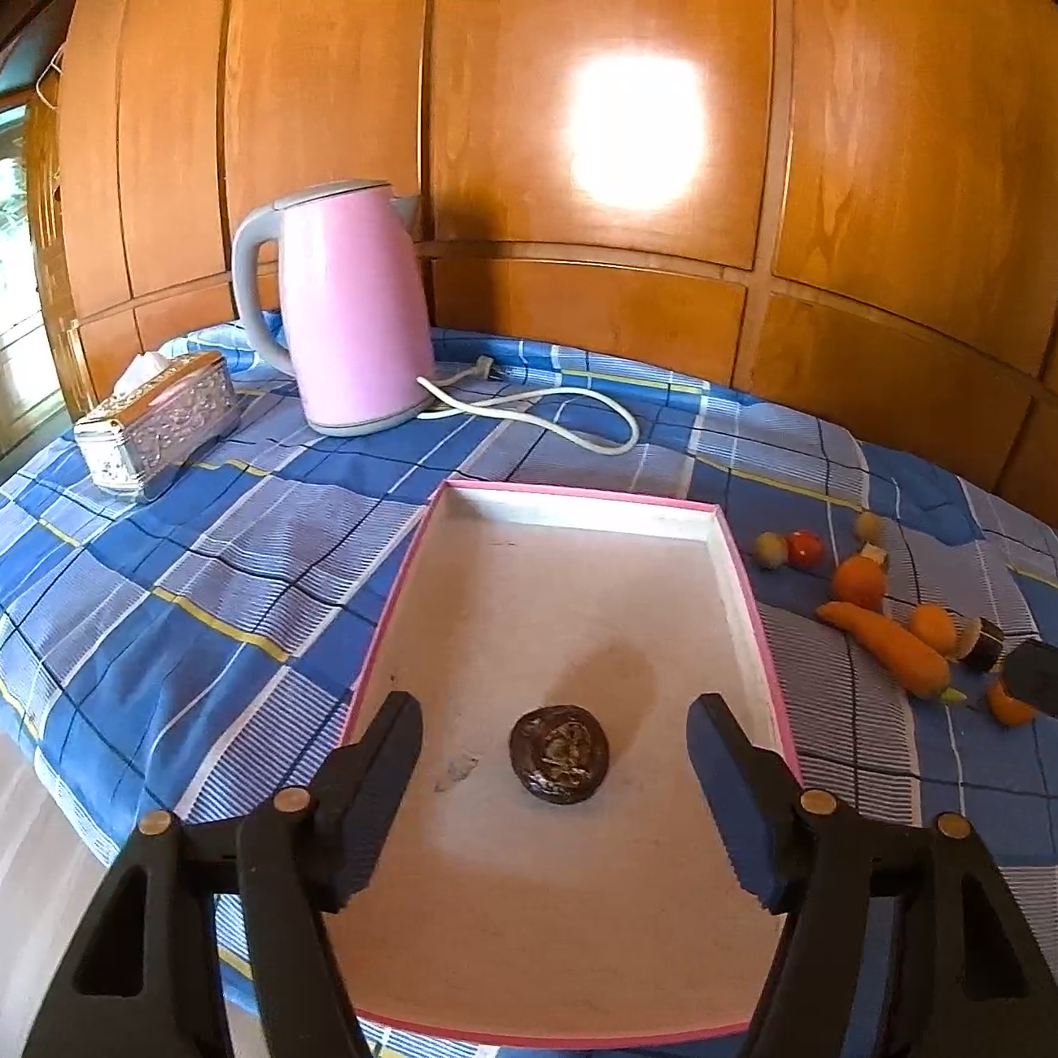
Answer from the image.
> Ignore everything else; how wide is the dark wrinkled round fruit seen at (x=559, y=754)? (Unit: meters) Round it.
0.04 m.
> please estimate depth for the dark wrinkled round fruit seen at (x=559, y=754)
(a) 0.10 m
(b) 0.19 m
(b)
